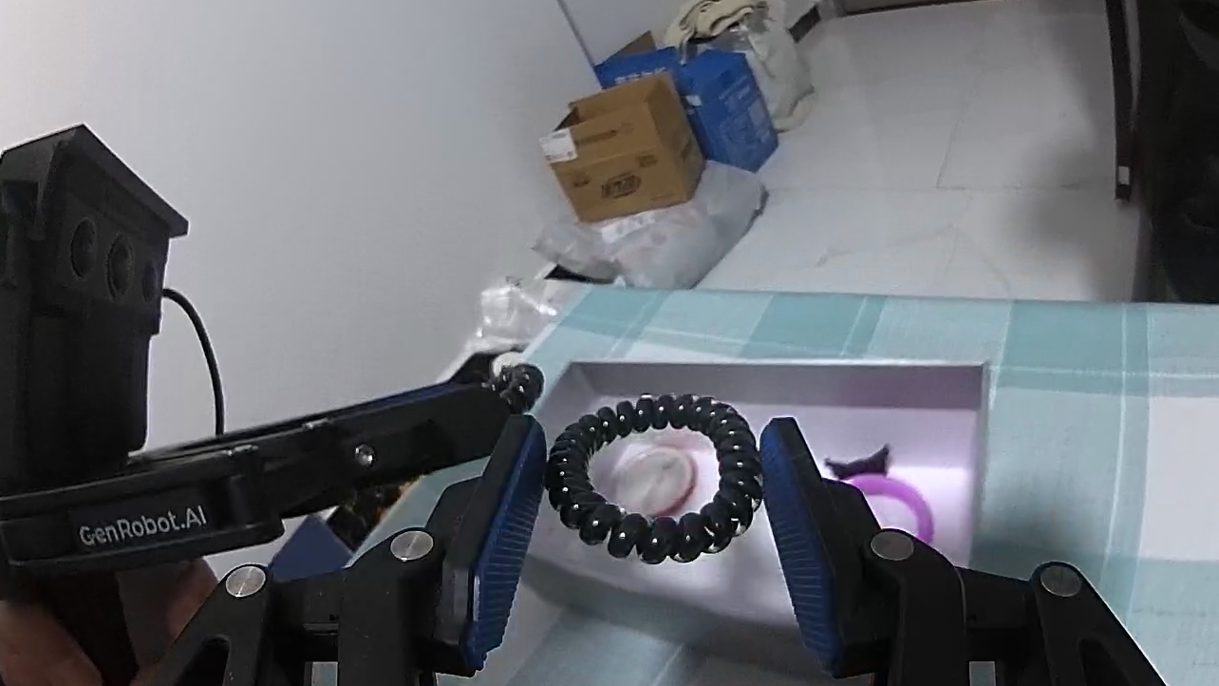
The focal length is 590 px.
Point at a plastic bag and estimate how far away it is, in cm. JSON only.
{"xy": [668, 247], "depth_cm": 108.1}
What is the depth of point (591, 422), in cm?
13.7
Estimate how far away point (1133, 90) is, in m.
0.676
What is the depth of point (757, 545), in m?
0.215
